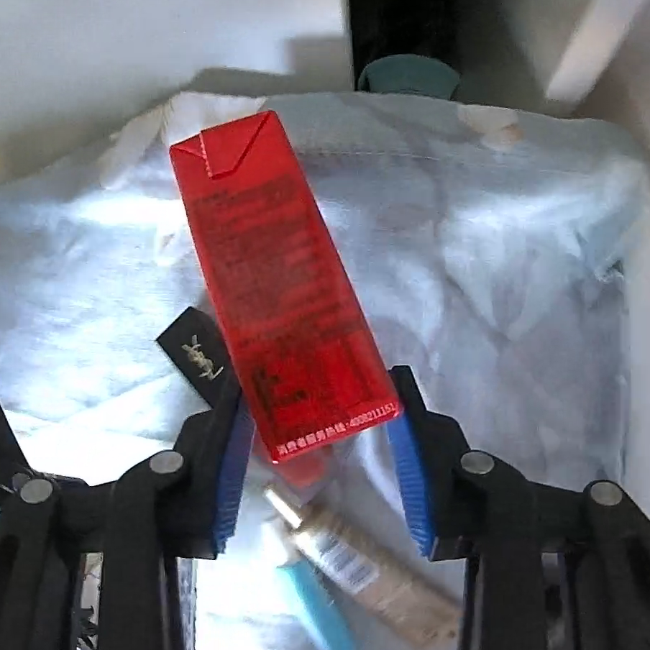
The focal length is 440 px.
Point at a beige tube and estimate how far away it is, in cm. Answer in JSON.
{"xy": [362, 576], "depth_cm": 14.7}
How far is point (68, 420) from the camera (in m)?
0.180
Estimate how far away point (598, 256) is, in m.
0.172
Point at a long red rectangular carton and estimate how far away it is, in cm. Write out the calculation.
Position in the image: (283, 295)
Edges: (214, 309), (340, 259)
Span in pixels = √((340 - 214)² + (309 - 259)²) = 136 px
True span ≈ 3.4 cm
Distance = focal length × true span / span in pixels = 440 × 3.4 / 136 = 11.0 cm
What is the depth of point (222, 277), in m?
0.112
